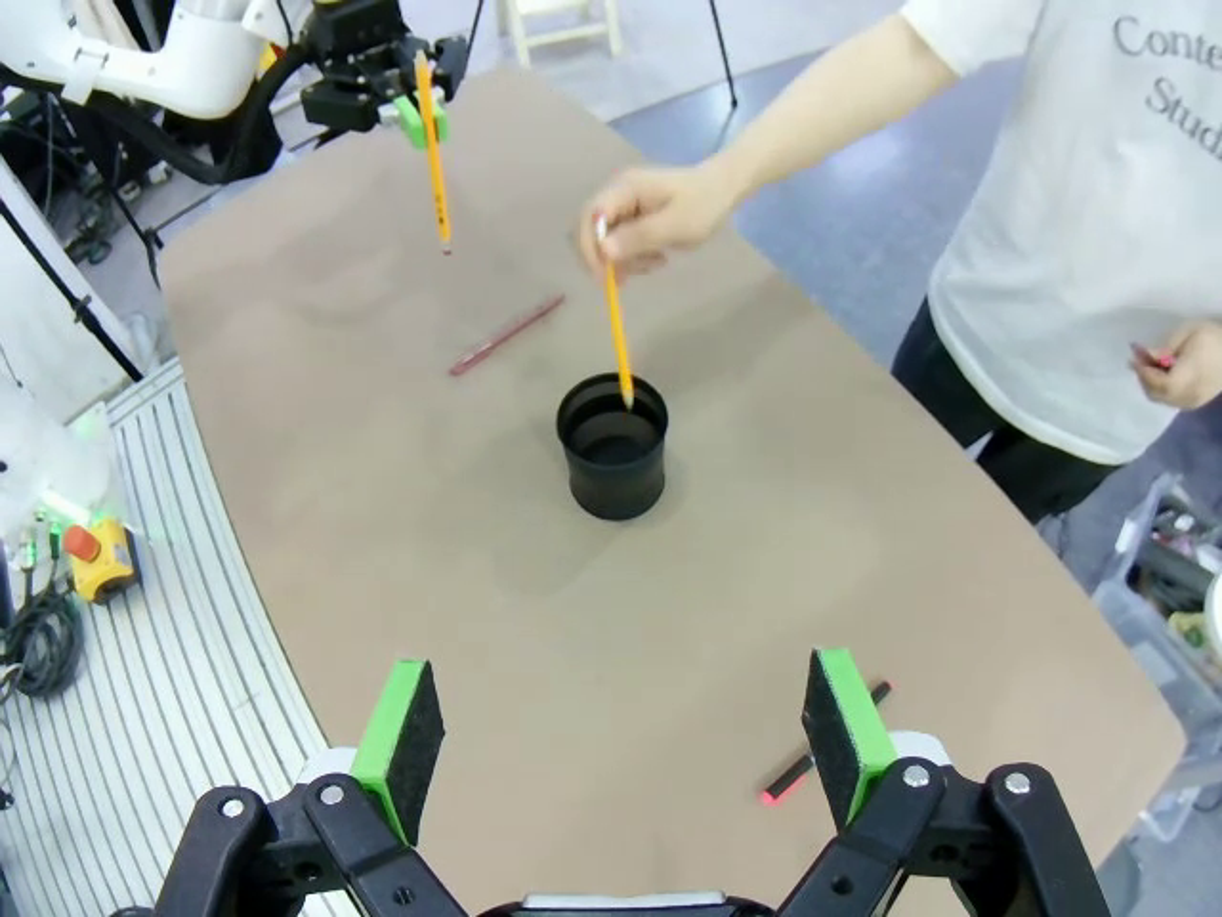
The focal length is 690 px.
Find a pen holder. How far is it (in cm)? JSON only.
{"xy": [613, 444], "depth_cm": 57.4}
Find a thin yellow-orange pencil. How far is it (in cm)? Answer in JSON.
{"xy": [422, 62], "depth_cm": 38.6}
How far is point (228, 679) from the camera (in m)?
0.662
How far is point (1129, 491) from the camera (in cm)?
155.1
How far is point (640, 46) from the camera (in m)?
2.564
